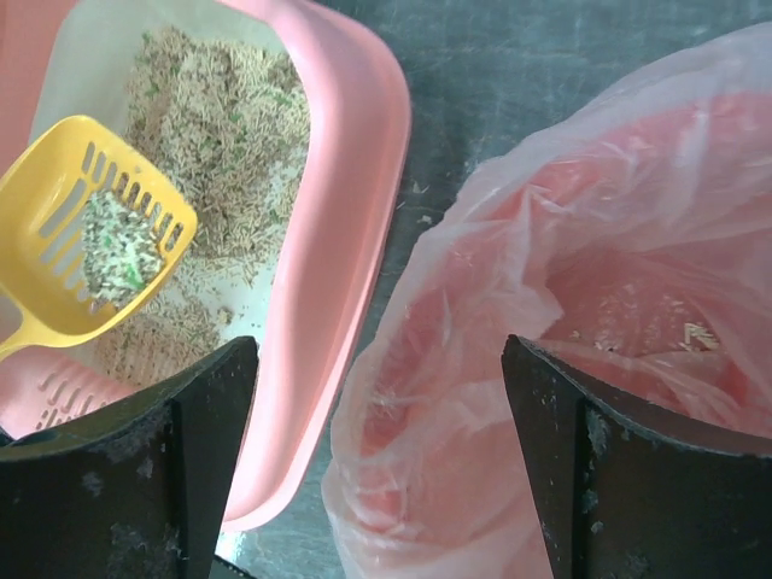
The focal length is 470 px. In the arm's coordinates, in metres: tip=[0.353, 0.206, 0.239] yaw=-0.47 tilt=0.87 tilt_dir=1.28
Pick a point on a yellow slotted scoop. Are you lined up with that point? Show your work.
Yellow slotted scoop: at (79, 159)
Spot straight below the gripper: (379, 346)
Gap right in the picture ≈ -0.186 m
Gap up in the picture ≈ 0.090 m
Picture right, in the arm's axes = (cos(yaw), sin(yaw)) = (cos(-0.47), sin(-0.47)) = (0.892, -0.453)
Picture up, in the arm's axes = (-sin(yaw), cos(yaw)) = (0.453, 0.892)
Move = gap right × picture right + gap up × picture up = -0.186 × (0.892, -0.453) + 0.090 × (0.453, 0.892) = (-0.125, 0.165) m
Goal = tip + move = (0.353, 0.206) + (-0.125, 0.165) = (0.228, 0.371) m
Length of the move = √((-0.125)² + 0.165²) = 0.207 m
Lined up (within 0.02 m)? 0.207 ≥ 0.02, so no
